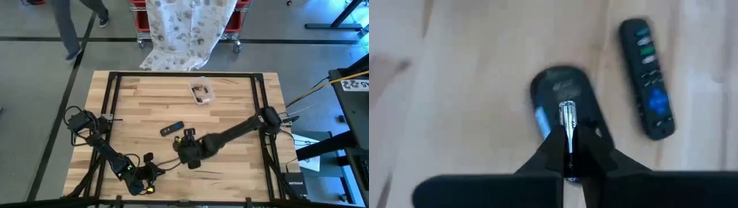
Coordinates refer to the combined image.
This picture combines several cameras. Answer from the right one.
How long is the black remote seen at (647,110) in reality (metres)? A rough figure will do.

About 0.14 metres.

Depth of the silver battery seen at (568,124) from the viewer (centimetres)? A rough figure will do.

That's 10 centimetres.

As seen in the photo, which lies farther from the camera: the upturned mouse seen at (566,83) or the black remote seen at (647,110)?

The black remote is more distant.

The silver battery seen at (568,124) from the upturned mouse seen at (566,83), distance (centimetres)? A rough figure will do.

I'd say 8 centimetres.

